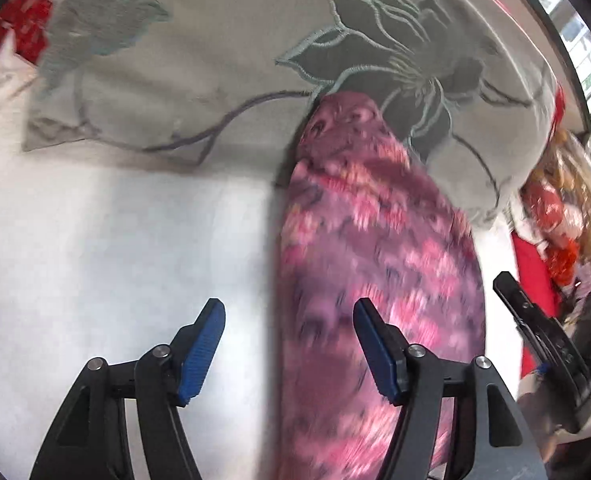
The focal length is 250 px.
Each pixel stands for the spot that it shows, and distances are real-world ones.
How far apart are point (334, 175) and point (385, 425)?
16.0 cm

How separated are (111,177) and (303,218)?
0.493ft

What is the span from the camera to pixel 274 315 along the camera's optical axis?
155 millimetres

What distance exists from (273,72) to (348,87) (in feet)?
0.176

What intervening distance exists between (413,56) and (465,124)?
82 mm

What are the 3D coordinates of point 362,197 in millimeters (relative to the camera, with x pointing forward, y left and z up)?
(167, -47, 30)

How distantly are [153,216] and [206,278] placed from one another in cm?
5.8

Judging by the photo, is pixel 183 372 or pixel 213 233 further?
pixel 213 233

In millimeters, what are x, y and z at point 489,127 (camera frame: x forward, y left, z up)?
(162, -187, 108)

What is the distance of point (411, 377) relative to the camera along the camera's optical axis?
65 millimetres

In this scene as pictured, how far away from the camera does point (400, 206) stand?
0.593 feet

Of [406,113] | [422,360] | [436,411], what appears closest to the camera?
[436,411]

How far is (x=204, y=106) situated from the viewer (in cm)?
13.9

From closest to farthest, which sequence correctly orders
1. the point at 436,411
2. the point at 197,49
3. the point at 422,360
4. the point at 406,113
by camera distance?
the point at 436,411
the point at 422,360
the point at 197,49
the point at 406,113

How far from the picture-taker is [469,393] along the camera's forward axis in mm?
53

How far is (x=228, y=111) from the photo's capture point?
14.5cm

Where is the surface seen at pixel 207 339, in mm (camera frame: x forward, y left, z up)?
(88, 35, -40)

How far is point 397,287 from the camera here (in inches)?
6.05

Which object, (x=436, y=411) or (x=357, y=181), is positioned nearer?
(x=436, y=411)

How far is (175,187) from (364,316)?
15.2 cm

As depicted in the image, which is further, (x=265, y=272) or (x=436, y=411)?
(x=265, y=272)

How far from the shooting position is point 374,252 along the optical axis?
0.155 m

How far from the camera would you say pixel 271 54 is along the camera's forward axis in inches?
4.86
